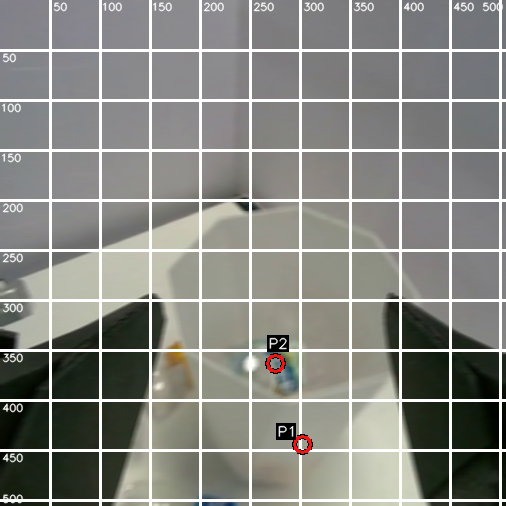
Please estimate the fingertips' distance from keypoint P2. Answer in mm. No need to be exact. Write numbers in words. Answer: Two hundred ninety-four millimetres
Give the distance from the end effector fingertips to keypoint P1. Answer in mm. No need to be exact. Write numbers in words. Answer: Two hundred eighty-one millimetres
